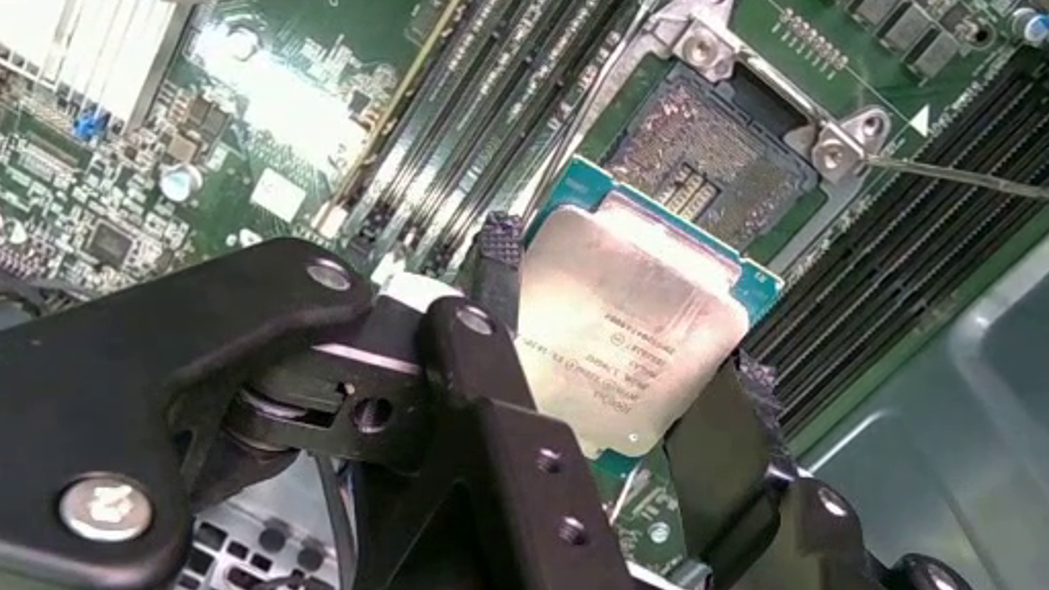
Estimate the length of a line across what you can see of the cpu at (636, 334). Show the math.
True size ≈ 4.2 cm
Edge pixels: (521, 257), (707, 381)
Apparent size = √((707 − 521)² + (381 − 257)²) = 224 px
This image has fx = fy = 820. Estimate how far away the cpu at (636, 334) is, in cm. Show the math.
Depth = focal length × true size ÷ apparent size = 820 × 4.2 ÷ 224 = 15.4 cm
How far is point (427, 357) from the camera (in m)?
0.107
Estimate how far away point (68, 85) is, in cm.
21.6
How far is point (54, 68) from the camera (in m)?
0.213
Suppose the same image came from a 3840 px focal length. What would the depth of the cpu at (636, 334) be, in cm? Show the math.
Depth = focal length × true size ÷ apparent size = 3840 × 4.2 ÷ 224 = 72.0 cm
